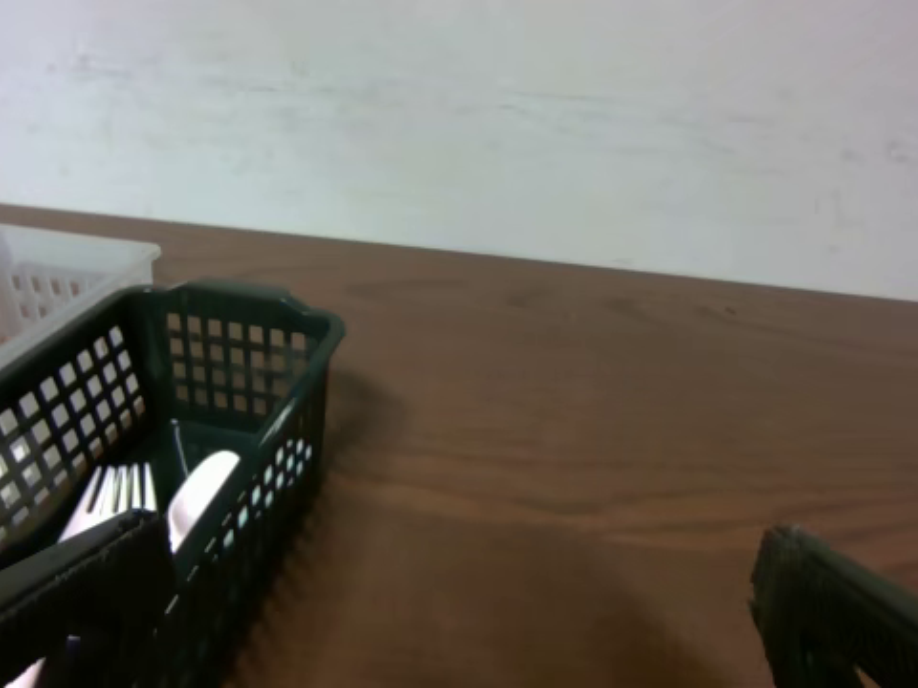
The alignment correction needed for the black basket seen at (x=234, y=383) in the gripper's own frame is 0.127 metres to the left and 0.095 metres down.
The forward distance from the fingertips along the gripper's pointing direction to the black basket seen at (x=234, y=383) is 0.235 metres.
